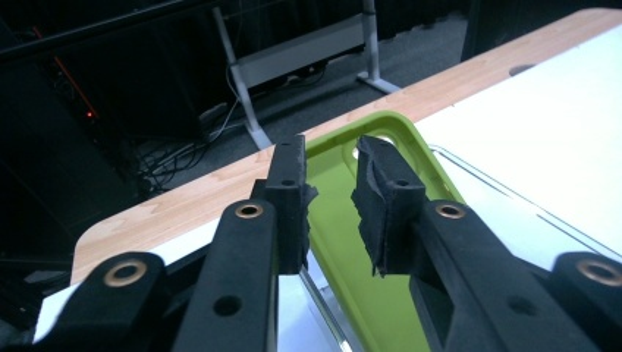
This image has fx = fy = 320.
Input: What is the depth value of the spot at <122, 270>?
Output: 6.1 cm.
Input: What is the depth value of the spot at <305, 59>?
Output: 163.2 cm.
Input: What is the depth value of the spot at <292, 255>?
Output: 8.7 cm.
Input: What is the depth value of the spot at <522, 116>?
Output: 30.2 cm.
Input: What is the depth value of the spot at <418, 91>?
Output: 41.0 cm.
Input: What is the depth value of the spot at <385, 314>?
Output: 14.1 cm.
